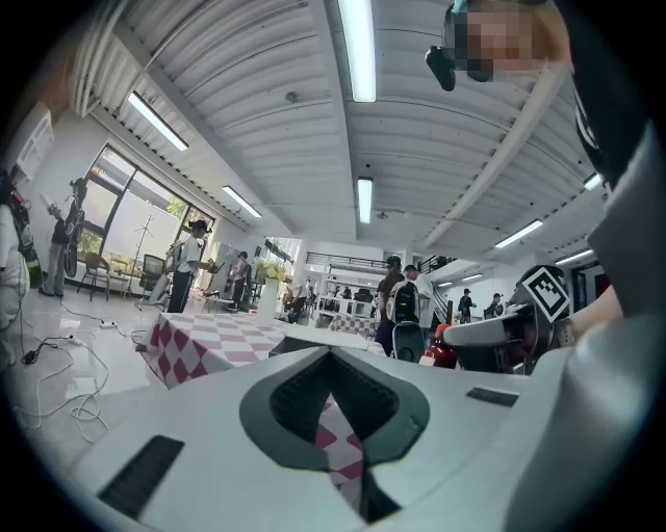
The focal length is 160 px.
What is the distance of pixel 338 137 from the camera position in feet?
5.591

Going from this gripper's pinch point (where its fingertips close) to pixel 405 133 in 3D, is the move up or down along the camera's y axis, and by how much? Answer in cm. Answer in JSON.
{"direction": "up", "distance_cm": 163.6}

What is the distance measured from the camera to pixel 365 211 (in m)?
2.647

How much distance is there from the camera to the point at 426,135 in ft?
4.562

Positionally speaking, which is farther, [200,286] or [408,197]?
[200,286]

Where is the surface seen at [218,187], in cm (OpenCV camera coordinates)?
(-277.6, -187.1, 304.1)

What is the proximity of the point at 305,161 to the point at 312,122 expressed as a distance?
0.715 meters

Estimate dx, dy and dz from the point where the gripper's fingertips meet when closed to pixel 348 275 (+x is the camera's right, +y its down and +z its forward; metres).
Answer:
(0.377, 0.235, 4.064)

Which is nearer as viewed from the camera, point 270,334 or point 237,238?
point 270,334

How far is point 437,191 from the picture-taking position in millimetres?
2227

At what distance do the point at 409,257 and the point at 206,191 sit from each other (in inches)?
224.97

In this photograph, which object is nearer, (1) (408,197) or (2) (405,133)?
(2) (405,133)

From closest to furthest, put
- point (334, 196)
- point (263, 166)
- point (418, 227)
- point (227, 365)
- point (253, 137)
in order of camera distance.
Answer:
point (227, 365) < point (253, 137) < point (263, 166) < point (334, 196) < point (418, 227)

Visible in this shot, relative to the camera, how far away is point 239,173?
2.350m

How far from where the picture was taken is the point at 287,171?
8.111ft

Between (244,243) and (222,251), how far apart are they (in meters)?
0.834

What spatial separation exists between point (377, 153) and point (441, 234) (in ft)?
9.113

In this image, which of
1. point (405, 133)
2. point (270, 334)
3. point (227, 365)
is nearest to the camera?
point (227, 365)

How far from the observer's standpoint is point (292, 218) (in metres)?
4.210

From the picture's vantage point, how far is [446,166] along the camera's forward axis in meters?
1.708

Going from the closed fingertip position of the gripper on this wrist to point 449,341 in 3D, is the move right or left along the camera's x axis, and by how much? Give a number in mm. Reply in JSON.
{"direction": "right", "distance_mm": 127}

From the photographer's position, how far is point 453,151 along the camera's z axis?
144.9cm

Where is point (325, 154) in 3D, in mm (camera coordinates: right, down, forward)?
(-124, -1627, 2014)

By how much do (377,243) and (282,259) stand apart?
2991 millimetres

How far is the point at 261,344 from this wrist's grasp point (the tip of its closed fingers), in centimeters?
48.3

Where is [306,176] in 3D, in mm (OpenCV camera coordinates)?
(-479, -1573, 2525)

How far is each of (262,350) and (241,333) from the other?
16.9 centimetres
